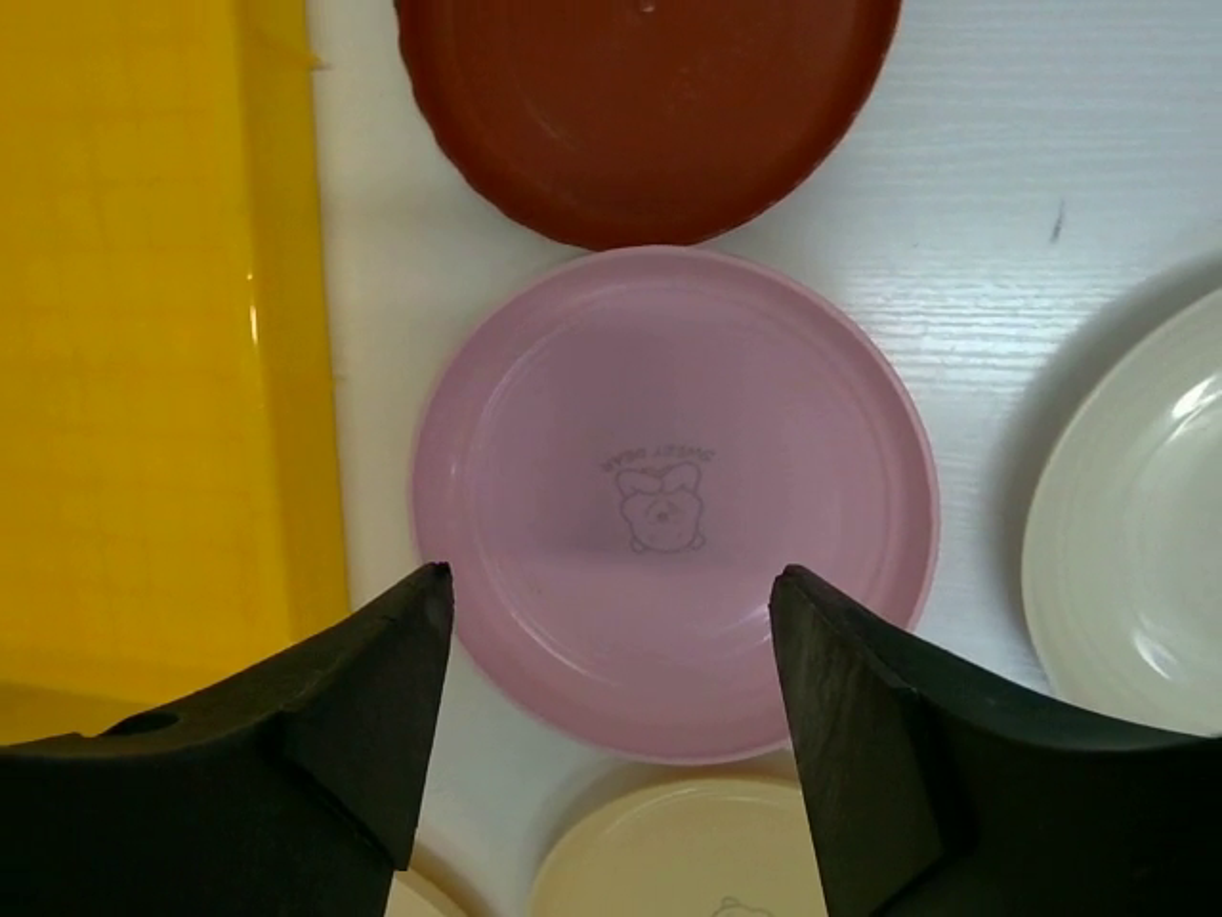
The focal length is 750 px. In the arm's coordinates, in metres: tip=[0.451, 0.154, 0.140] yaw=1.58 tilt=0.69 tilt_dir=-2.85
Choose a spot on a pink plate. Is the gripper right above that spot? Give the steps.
Pink plate: at (669, 428)
Spot straight below the gripper: (701, 450)
Error right in the image ~ -0.013 m
Error up in the image ~ 0.008 m
Image right, in the arm's axes = (cos(yaw), sin(yaw)) = (cos(1.58), sin(1.58)) = (-0.009, 1.000)
Image up, in the arm's axes = (-sin(yaw), cos(yaw)) = (-1.000, -0.009)
Move = error right * image right + error up * image up = -0.013 * (-0.009, 1.000) + 0.008 * (-1.000, -0.009) = (-0.008, -0.013) m
New position = tip + move = (0.451, 0.154) + (-0.008, -0.013) = (0.443, 0.141) m
Distance to move = sqrt((-0.008)**2 + (-0.013)**2) = 0.015 m
Lined up (within 0.02 m)? 0.015 < 0.02, so yes
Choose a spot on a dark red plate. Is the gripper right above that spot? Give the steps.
Dark red plate: at (617, 123)
Spot straight below the gripper: (701, 450)
Error right in the image ~ -0.032 m
Error up in the image ~ 0.120 m
Image right, in the arm's axes = (cos(yaw), sin(yaw)) = (cos(1.58), sin(1.58)) = (-0.009, 1.000)
Image up, in the arm's axes = (-sin(yaw), cos(yaw)) = (-1.000, -0.009)
Move = error right * image right + error up * image up = -0.032 * (-0.009, 1.000) + 0.120 * (-1.000, -0.009) = (-0.120, -0.033) m
New position = tip + move = (0.451, 0.154) + (-0.120, -0.033) = (0.331, 0.121) m
Distance to move = sqrt((-0.120)**2 + (-0.033)**2) = 0.124 m
Lined up (within 0.02 m)? 0.124 >= 0.02, so no
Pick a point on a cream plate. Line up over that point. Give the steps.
Cream plate: at (1121, 558)
Spot straight below the gripper: (701, 450)
Error right in the image ~ 0.151 m
Error up in the image ~ -0.033 m
Image right, in the arm's axes = (cos(yaw), sin(yaw)) = (cos(1.58), sin(1.58)) = (-0.009, 1.000)
Image up, in the arm's axes = (-sin(yaw), cos(yaw)) = (-1.000, -0.009)
Move = error right * image right + error up * image up = 0.151 * (-0.009, 1.000) + (-0.033) * (-1.000, -0.009) = (0.032, 0.151) m
New position = tip + move = (0.451, 0.154) + (0.032, 0.151) = (0.483, 0.305) m
Distance to move = sqrt(0.032**2 + 0.151**2) = 0.154 m
Lined up before the move (within 0.02 m)? 0.154 >= 0.02, so no
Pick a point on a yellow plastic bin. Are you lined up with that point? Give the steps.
Yellow plastic bin: at (172, 533)
Spot straight below the gripper: (701, 450)
Error right in the image ~ -0.249 m
Error up in the image ~ -0.048 m
Image right, in the arm's axes = (cos(yaw), sin(yaw)) = (cos(1.58), sin(1.58)) = (-0.009, 1.000)
Image up, in the arm's axes = (-sin(yaw), cos(yaw)) = (-1.000, -0.009)
Move = error right * image right + error up * image up = -0.249 * (-0.009, 1.000) + (-0.048) * (-1.000, -0.009) = (0.050, -0.249) m
New position = tip + move = (0.451, 0.154) + (0.050, -0.249) = (0.501, -0.095) m
Distance to move = sqrt(0.050**2 + (-0.249)**2) = 0.254 m
Lined up (within 0.02 m)? 0.254 >= 0.02, so no
